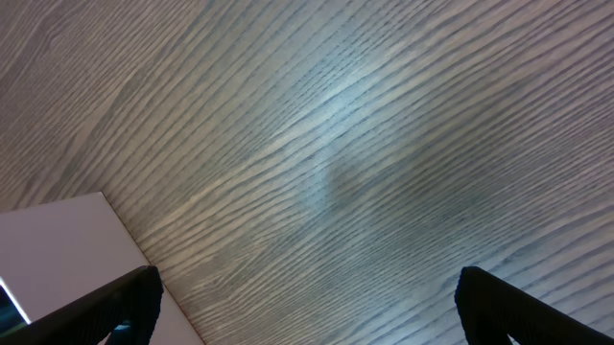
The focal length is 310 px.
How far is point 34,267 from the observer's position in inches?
8.54

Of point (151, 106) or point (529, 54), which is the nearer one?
point (529, 54)

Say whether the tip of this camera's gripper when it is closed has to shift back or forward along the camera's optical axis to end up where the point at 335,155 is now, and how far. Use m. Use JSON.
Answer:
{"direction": "forward", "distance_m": 0.147}

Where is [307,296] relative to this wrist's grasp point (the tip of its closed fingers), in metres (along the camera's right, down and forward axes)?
(0.003, 0.071, 0.167)

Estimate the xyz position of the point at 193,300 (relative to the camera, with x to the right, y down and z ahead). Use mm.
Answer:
(-104, 122, 292)

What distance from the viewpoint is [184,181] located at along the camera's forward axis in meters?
0.28

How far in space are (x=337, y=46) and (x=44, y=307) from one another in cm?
27.3

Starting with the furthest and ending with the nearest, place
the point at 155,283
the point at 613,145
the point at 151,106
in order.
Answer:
the point at 151,106 → the point at 613,145 → the point at 155,283

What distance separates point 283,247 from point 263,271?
30 mm

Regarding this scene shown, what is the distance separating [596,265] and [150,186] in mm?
352

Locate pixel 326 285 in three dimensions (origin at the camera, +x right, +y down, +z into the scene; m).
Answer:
(0.019, 0.094, 0.257)

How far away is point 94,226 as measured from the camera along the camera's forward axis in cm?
27.3

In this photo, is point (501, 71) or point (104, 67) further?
point (104, 67)

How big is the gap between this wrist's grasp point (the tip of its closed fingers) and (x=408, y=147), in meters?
0.16

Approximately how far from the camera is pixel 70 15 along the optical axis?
0.29 meters

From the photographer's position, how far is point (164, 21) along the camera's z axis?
0.26 meters

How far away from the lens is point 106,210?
29.3 centimetres

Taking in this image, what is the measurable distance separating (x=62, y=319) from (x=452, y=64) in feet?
0.78

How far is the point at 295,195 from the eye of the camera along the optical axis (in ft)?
0.83

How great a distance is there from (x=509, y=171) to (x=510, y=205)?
2.4cm

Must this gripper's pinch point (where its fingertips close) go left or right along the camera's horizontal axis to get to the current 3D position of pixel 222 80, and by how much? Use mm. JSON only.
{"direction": "left", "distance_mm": 68}

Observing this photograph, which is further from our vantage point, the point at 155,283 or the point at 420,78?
the point at 420,78

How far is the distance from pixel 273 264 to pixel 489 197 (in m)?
0.17

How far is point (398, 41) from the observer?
0.22 m

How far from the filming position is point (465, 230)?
22.5cm

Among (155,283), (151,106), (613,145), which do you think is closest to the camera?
(155,283)

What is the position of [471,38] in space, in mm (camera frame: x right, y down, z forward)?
(113, -90, 209)
